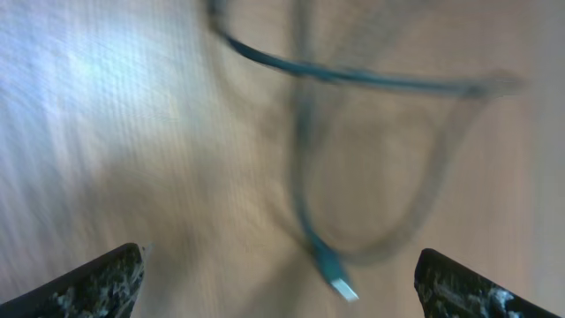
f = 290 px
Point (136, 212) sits 4.8 inches from the camera.
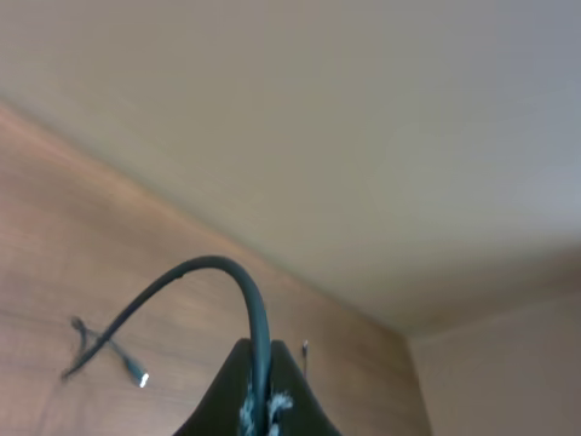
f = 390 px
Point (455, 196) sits 25.7 inches from the camera.
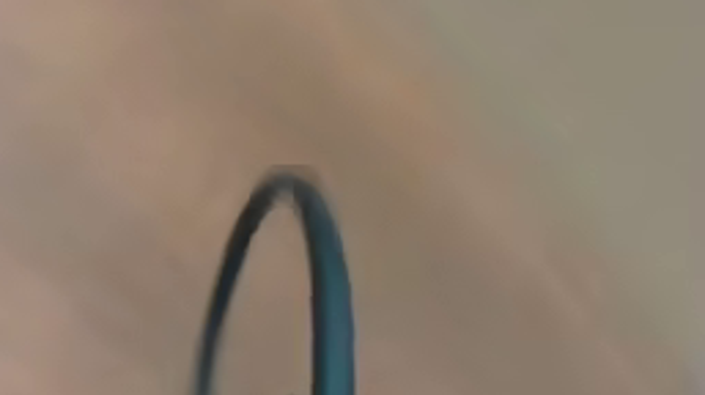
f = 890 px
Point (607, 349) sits 23.9 inches from the camera.
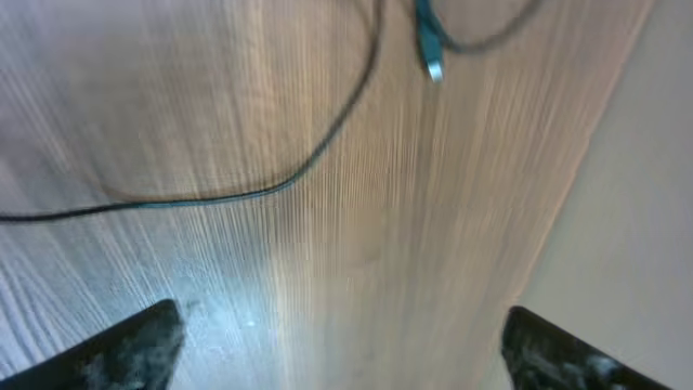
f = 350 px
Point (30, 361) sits 7.8 inches from the camera.
